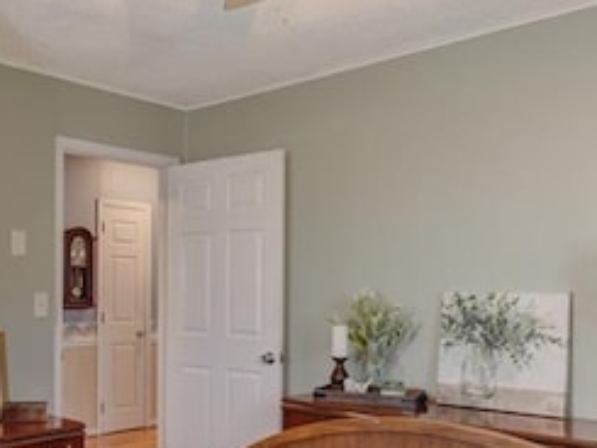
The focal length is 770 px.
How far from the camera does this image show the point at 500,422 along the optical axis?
10.5 feet

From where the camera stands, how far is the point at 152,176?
7.20m

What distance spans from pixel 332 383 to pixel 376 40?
159 centimetres

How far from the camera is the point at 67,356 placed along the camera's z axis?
6197 mm

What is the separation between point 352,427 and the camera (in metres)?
2.13

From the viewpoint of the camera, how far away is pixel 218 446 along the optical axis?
4.22 meters

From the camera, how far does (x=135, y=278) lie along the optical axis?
22.6ft

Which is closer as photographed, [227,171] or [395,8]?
[395,8]

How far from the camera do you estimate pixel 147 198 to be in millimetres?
7139

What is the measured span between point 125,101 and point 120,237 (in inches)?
102

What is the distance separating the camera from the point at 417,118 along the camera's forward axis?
3.88 meters

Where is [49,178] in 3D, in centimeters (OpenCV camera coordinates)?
(-130, -24, 392)

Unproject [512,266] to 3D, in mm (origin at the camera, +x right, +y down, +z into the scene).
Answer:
(870, 197, 3556)

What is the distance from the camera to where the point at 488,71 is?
12.1 feet

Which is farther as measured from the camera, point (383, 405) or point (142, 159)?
point (142, 159)

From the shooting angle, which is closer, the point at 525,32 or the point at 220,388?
the point at 525,32

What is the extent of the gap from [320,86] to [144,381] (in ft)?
12.1

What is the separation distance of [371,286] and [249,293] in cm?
68

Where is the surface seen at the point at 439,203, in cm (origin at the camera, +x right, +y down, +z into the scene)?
(61, -8, 378)

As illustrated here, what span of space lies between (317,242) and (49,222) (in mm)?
1403

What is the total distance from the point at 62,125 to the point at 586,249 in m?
2.51
